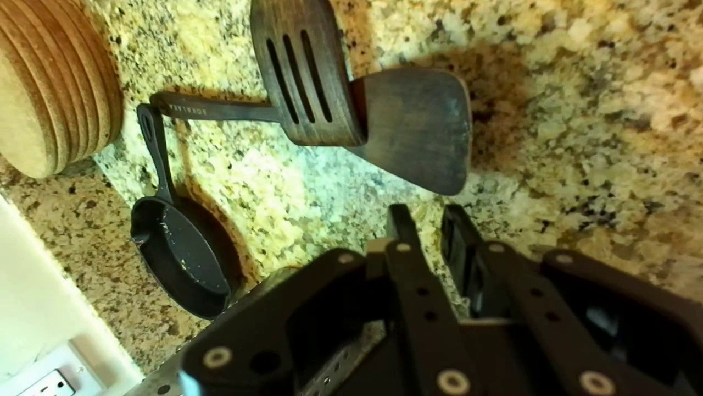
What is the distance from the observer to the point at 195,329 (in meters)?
0.53

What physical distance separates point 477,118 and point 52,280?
1.663ft

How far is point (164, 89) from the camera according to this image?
0.39 meters

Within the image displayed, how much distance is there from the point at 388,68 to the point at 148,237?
0.39 m

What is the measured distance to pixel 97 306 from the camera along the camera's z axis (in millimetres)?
474

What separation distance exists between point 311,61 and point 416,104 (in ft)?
0.25

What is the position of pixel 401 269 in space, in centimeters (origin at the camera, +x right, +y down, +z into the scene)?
(1.3, 2.0, 11.2)

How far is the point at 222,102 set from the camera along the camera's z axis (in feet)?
1.08

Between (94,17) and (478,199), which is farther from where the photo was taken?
(94,17)

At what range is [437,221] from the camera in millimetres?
280

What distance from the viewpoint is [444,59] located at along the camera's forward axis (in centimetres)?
23.0

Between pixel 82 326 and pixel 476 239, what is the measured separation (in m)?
0.51

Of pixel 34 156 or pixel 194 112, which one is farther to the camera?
pixel 34 156

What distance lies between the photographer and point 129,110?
1.430ft

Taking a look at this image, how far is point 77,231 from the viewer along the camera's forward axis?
0.49 meters

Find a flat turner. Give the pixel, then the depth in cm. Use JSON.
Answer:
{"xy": [422, 126], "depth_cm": 22.8}

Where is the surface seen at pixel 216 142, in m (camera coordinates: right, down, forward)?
(-0.128, -0.053, 0.376)

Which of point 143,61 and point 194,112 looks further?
point 143,61
